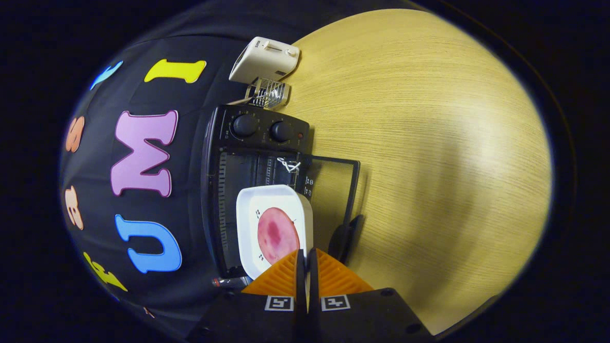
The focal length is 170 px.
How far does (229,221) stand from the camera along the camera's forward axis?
0.779 feet

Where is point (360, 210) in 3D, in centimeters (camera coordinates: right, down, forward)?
(9.1, 7.1, 25.7)

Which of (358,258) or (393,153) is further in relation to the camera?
(358,258)

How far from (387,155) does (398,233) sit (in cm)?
13.2

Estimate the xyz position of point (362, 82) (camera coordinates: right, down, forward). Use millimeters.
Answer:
(100, -186, 253)

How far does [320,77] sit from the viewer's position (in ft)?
1.12

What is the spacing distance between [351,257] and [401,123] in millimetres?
271

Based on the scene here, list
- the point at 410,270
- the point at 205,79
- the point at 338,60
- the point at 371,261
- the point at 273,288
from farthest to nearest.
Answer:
the point at 205,79 → the point at 338,60 → the point at 371,261 → the point at 410,270 → the point at 273,288

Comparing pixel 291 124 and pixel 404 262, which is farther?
pixel 291 124

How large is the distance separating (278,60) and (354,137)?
324 millimetres

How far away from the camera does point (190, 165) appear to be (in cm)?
54.1

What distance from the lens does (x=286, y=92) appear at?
0.42 metres

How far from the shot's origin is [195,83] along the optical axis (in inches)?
19.53

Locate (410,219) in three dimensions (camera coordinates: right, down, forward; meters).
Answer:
(0.144, 0.072, 0.189)

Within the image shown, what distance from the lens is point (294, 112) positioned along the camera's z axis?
16.40 inches

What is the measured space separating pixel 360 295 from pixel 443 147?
206 mm

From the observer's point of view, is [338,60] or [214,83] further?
[214,83]

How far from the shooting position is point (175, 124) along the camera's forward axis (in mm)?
483

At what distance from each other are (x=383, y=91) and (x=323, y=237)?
12.83 inches

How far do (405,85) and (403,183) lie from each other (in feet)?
0.56

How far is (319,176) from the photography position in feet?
1.08

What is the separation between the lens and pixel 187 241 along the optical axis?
527 mm

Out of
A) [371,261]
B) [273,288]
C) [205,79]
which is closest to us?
[273,288]
